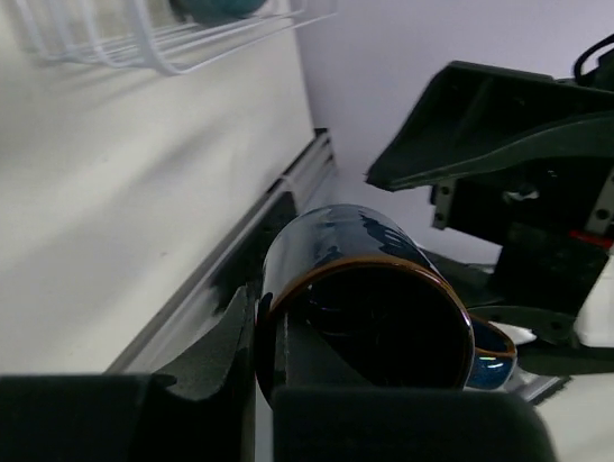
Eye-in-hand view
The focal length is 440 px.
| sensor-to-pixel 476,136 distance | 0.193m |
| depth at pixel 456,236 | 0.774m |
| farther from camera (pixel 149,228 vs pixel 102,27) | Pixel 149,228 |
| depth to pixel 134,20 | 0.207m |
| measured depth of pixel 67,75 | 0.293m |
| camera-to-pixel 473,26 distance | 0.596m |
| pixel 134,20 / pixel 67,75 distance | 0.118m |
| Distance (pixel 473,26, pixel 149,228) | 0.500m |
